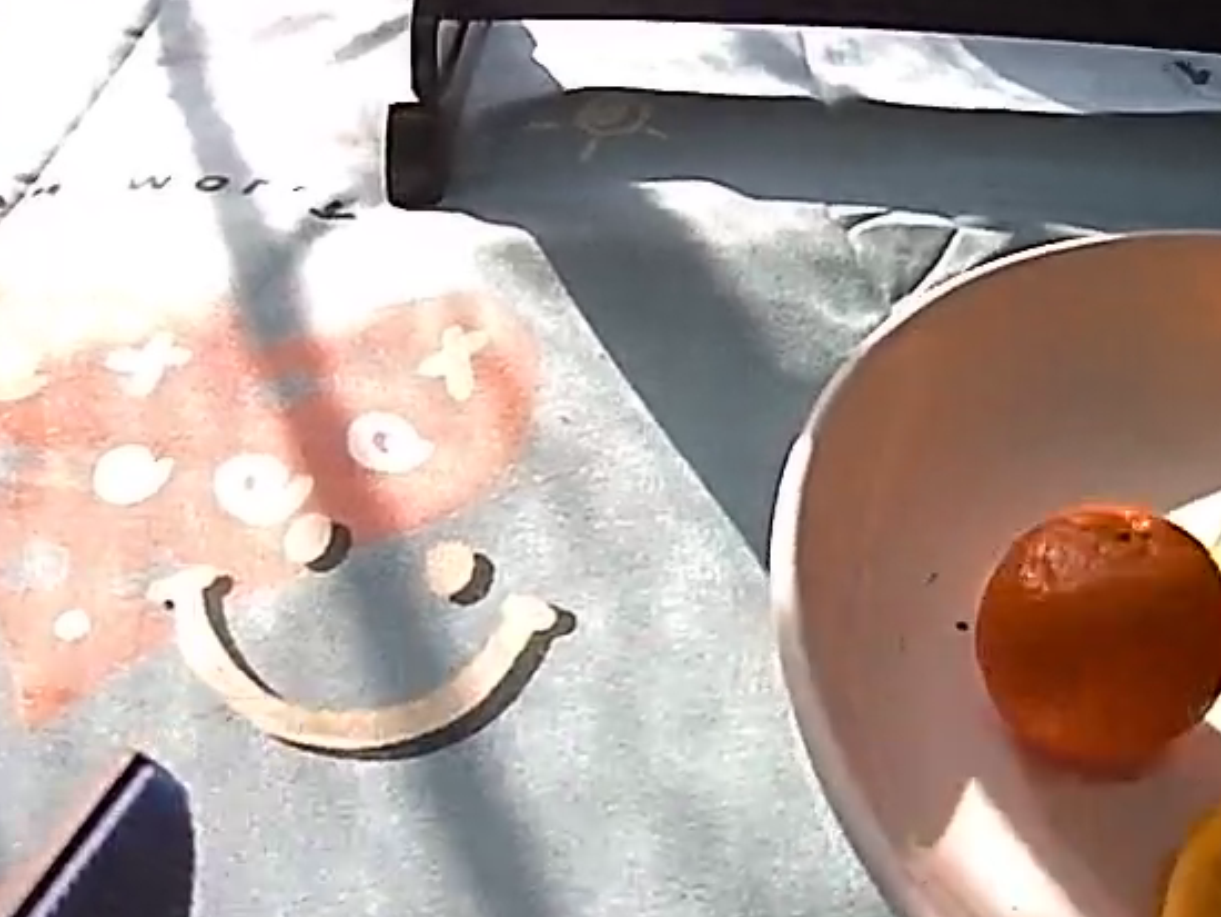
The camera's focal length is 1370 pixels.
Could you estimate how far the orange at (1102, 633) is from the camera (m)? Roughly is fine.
I'd estimate 0.22 m.
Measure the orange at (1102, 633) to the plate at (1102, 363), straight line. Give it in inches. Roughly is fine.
Straight line: 4 in.
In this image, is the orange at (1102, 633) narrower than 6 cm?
Yep
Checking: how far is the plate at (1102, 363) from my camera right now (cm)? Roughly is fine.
32 cm.
